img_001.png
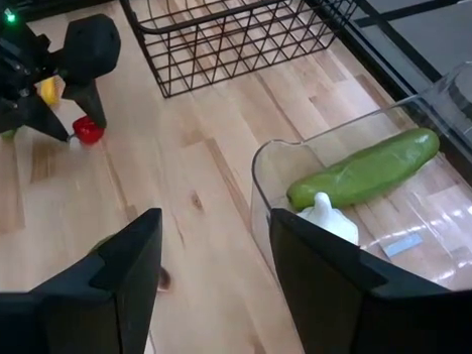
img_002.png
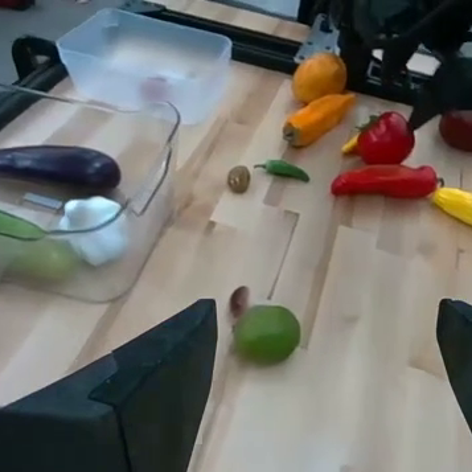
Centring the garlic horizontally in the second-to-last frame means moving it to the left.
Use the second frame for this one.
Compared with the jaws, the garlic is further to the left in the image.
